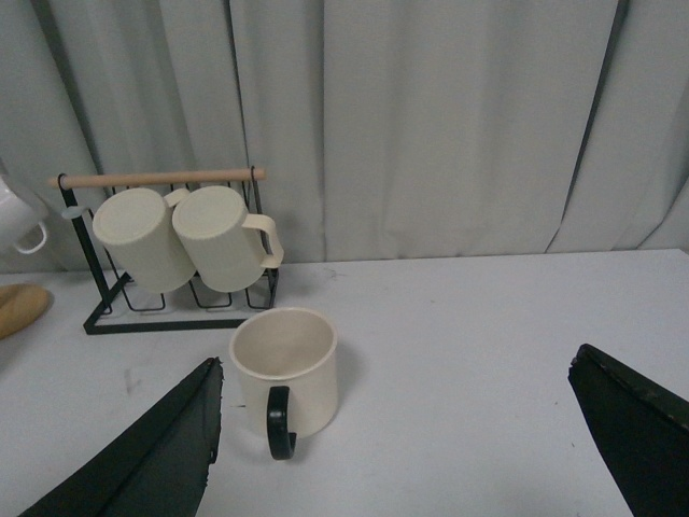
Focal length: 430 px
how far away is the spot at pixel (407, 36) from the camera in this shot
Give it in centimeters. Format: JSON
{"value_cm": 46.4}

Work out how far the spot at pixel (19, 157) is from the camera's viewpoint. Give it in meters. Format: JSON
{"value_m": 0.520}

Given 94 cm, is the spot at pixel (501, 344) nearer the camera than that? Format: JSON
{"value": true}

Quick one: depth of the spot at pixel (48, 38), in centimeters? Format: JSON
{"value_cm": 46.4}

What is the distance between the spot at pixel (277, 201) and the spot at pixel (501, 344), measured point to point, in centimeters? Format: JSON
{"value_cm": 33.5}

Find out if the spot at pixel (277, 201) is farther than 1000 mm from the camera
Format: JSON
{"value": false}

